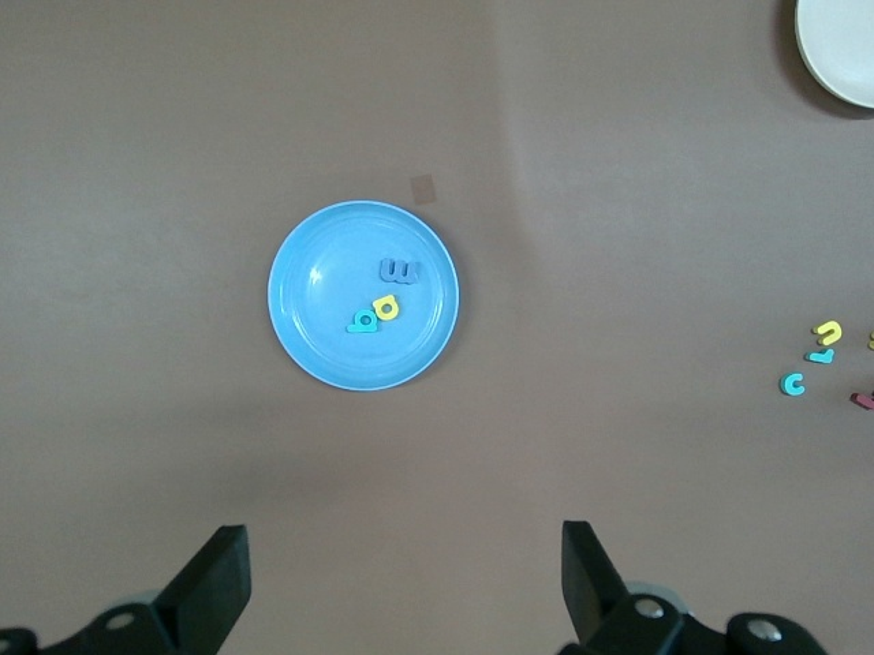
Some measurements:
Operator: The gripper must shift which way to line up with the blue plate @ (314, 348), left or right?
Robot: left
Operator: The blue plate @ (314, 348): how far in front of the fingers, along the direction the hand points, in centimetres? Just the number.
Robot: 40.8
